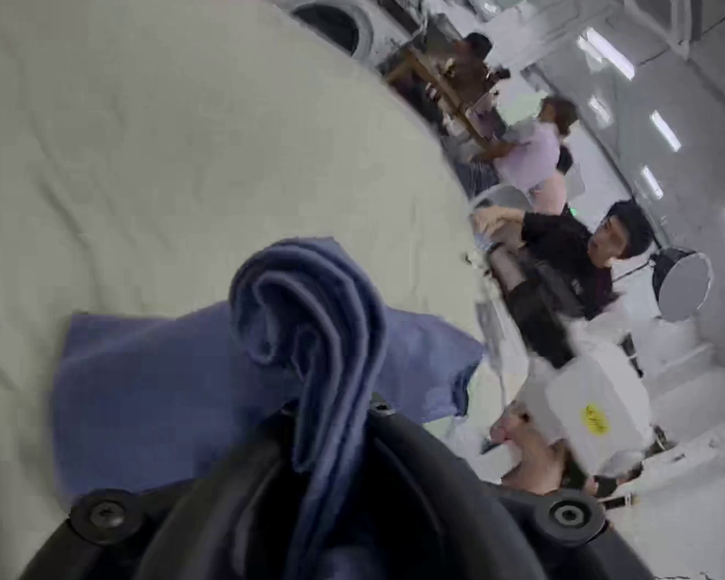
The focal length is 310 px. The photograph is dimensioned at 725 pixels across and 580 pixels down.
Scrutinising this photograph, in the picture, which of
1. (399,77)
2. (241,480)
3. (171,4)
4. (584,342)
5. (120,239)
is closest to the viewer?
(241,480)

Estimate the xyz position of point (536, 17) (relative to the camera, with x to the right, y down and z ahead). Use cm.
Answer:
(369.8, -521.1, 396.5)

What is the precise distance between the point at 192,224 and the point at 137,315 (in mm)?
92

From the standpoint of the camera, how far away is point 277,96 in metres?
0.401

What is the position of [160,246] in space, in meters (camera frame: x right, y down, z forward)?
(-0.150, -0.029, 0.199)

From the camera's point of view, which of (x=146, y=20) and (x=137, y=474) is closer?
(x=137, y=474)

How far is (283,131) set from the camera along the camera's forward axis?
0.377 metres

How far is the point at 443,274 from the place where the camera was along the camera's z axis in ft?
2.018

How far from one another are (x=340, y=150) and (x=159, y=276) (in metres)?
0.383

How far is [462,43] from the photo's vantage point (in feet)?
5.812

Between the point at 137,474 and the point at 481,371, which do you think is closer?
the point at 137,474

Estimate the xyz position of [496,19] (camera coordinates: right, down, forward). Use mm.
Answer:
(3006, -5463, 4467)

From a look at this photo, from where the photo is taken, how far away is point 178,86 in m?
0.252

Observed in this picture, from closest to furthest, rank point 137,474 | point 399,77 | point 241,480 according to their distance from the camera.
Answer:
point 241,480
point 137,474
point 399,77

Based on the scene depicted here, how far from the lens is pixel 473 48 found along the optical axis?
1755mm

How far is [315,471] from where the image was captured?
0.076 meters

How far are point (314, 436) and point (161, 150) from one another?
0.269 meters

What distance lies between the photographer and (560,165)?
162.4 cm

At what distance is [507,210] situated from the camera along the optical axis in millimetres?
1180

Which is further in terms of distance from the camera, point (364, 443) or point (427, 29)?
point (427, 29)

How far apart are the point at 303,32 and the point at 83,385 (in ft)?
3.012

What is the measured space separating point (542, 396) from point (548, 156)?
161.5 centimetres

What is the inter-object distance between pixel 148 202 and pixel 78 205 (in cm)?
5.9
